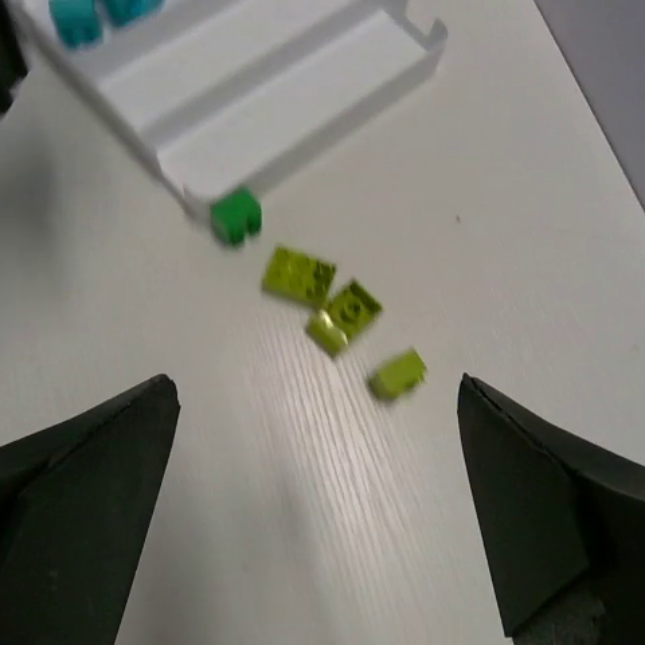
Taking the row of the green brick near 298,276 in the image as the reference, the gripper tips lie below it.
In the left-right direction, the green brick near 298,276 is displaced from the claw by 2.3 centimetres to the left.
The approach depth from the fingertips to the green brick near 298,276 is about 18.4 centimetres.
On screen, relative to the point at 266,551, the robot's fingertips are higher.
